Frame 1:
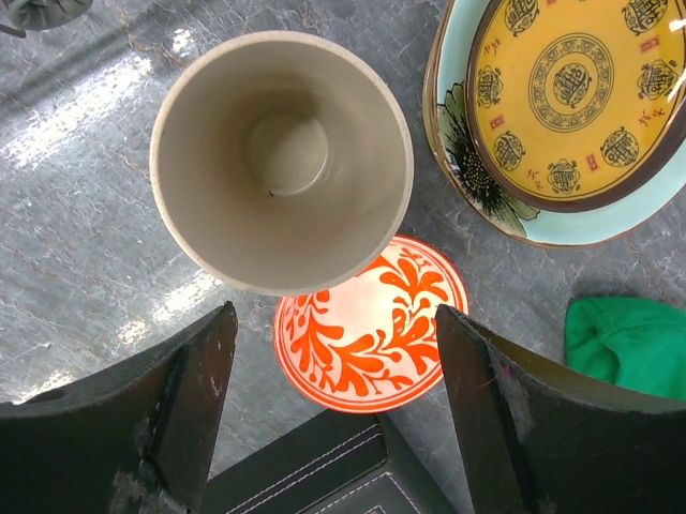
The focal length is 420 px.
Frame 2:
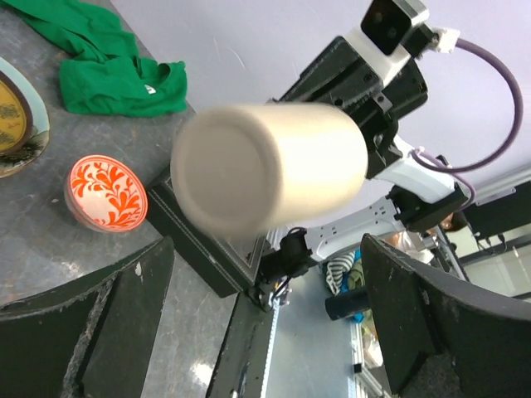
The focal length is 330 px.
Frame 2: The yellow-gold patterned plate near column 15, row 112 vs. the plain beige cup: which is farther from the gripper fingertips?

The yellow-gold patterned plate.

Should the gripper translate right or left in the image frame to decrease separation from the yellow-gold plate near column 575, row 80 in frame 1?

Right.

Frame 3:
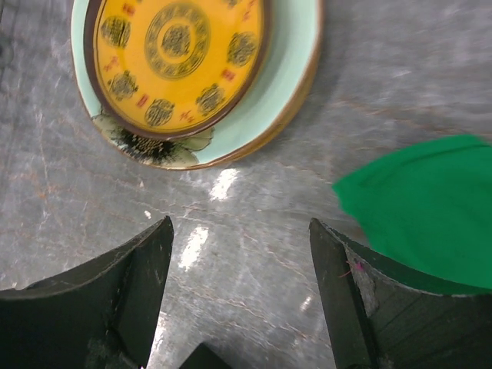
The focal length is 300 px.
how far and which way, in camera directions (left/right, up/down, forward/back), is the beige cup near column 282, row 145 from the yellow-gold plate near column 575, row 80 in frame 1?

Left 176mm, down 36mm, forward 11mm.

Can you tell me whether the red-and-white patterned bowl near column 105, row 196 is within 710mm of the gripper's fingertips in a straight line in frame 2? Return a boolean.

True

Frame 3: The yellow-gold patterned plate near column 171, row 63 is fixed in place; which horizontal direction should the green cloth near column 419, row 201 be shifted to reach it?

Left.

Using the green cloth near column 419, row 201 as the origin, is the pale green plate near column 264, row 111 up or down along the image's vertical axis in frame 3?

Up.

